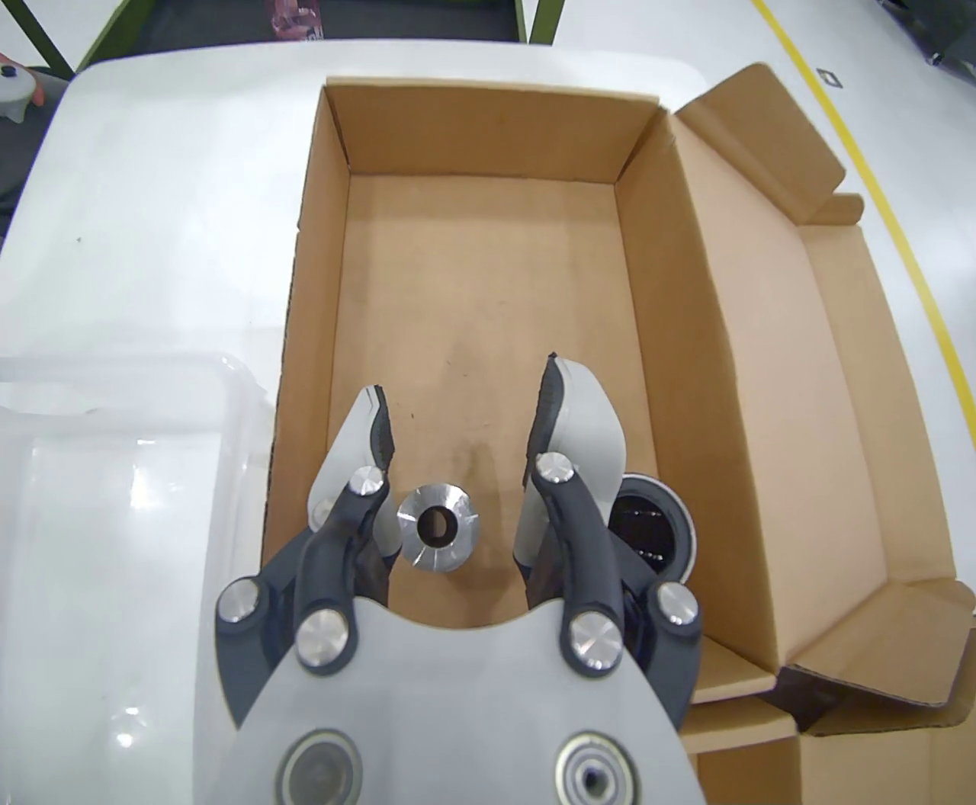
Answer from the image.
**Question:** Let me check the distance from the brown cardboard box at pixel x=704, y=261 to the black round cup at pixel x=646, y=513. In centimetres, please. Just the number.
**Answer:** 13.9

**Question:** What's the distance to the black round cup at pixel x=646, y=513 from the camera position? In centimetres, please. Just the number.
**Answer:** 15.7

